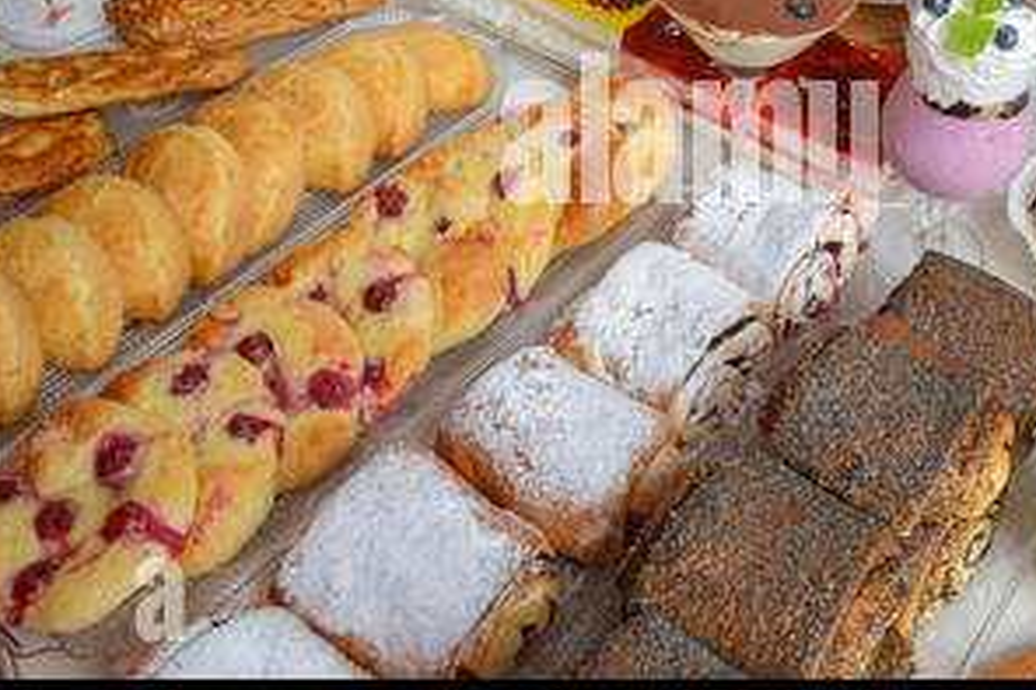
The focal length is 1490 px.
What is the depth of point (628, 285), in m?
0.856
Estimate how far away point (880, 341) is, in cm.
80.3
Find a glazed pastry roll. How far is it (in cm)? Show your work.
Pixel: (421, 572)
Endpoints: (299, 541), (551, 607)
Span in pixels = sqrt((551 - 299)^2 + (607 - 541)^2) = 260 px
Physical span ≈ 13.0 cm
Distance = focal length * physical span / span in pixels = 1490 * 13.0 / 260 = 74.5 cm
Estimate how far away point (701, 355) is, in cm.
83.3
